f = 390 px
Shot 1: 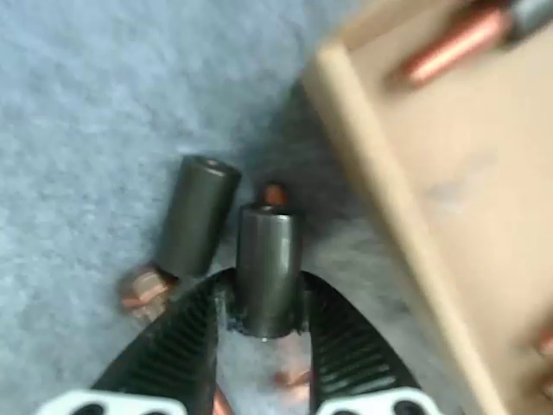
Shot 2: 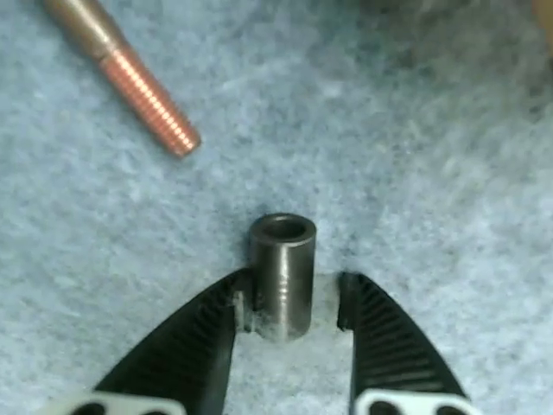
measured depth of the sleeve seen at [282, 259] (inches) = 3.9
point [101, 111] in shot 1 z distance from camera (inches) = 4.6
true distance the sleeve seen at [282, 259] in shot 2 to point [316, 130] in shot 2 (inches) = 1.4
